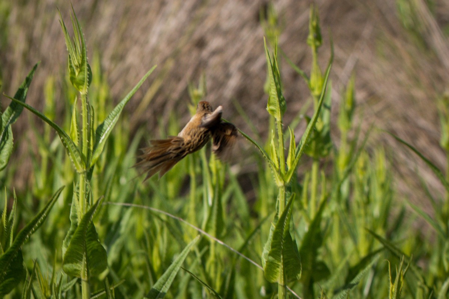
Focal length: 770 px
The spiky green leaf at pixel (309, 127) sits 725 millimetres from the camera.
